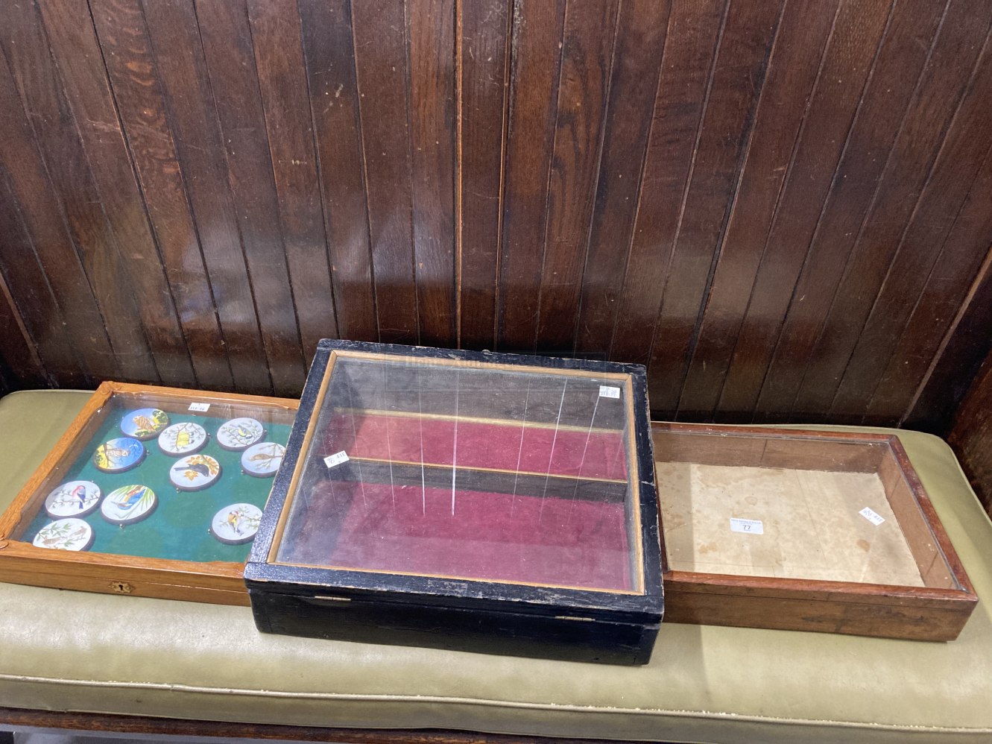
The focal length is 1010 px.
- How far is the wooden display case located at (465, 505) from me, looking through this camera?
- Seen from the camera, the wooden display case located at (465, 505) lies at a depth of 1.32 metres.
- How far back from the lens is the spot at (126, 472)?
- The estimated depth of the spot at (126, 472) from the camera is 1.40 metres.
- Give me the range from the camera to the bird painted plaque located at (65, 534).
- Measured from the camera, the bird painted plaque located at (65, 534) is 1.30 metres away.
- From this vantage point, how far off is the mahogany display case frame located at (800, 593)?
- The mahogany display case frame located at (800, 593) appears at a camera distance of 1.25 metres.
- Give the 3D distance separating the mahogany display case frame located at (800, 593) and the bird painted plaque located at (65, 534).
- The mahogany display case frame located at (800, 593) and the bird painted plaque located at (65, 534) sit about 0.94 metres from each other.
